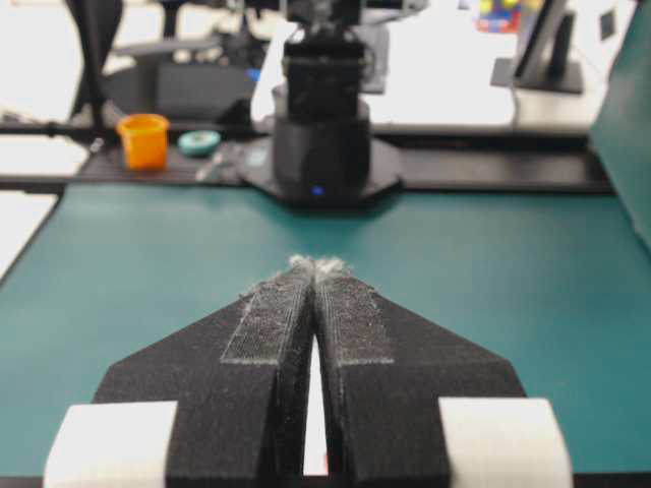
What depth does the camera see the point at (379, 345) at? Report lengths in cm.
9.6 cm
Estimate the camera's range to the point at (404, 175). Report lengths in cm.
86.7 cm
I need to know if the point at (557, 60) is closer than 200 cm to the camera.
yes
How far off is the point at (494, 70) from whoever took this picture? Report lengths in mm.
1190 mm
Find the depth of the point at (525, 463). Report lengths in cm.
7.5 cm
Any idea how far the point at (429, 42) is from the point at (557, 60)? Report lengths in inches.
10.4 in
